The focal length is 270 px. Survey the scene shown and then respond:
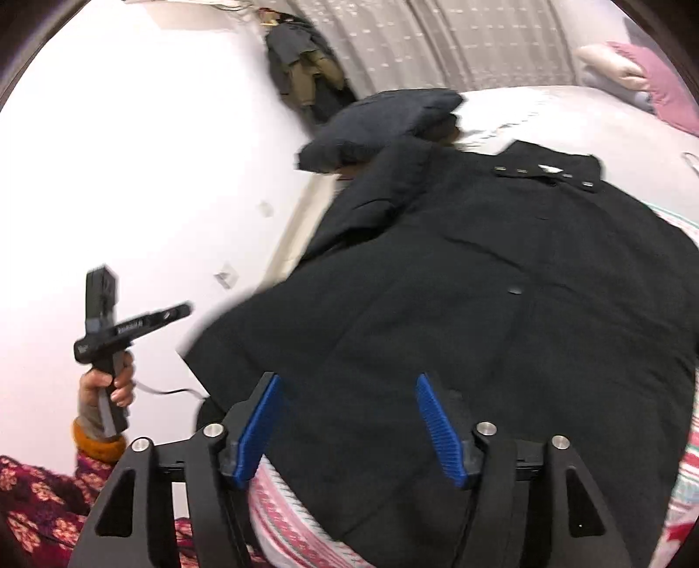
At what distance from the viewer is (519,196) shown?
1.227 ft

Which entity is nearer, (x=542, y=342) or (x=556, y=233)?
(x=542, y=342)

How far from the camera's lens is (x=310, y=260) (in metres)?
0.514

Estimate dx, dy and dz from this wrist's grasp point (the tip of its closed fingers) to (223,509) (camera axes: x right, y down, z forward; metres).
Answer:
(-0.031, 0.012, -0.084)

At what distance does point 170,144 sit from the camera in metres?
0.835

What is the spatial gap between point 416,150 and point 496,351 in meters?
0.432

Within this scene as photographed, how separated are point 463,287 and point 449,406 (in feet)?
0.847

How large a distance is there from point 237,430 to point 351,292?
0.314m

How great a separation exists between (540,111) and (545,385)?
0.932 m

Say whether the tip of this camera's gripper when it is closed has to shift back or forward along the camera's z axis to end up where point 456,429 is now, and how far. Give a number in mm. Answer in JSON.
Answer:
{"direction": "back", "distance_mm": 56}

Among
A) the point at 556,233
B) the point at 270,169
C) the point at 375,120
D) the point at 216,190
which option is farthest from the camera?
the point at 270,169

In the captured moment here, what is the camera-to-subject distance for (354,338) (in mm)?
339

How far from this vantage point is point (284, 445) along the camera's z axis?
274mm

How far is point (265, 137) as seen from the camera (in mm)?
1390

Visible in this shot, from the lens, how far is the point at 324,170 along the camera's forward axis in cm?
59.6

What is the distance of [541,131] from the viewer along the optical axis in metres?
0.479

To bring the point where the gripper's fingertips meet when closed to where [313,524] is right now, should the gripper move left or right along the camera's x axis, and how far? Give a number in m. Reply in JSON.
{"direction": "left", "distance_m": 0.037}

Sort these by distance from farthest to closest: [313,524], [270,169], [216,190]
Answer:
[270,169] → [216,190] → [313,524]

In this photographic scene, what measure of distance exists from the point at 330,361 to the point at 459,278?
194 mm

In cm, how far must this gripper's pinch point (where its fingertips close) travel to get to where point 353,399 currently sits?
17.3

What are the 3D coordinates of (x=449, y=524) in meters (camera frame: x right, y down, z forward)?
(0.084, 0.185, 0.159)

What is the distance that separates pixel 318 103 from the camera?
5.097 feet

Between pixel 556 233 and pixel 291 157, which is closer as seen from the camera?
pixel 556 233

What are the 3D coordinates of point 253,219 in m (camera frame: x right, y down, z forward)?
(-0.498, -0.436, 1.293)

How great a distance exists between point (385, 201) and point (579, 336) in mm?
366

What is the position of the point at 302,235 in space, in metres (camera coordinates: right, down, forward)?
(-0.270, -0.391, 1.499)

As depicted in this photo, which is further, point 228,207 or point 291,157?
point 291,157
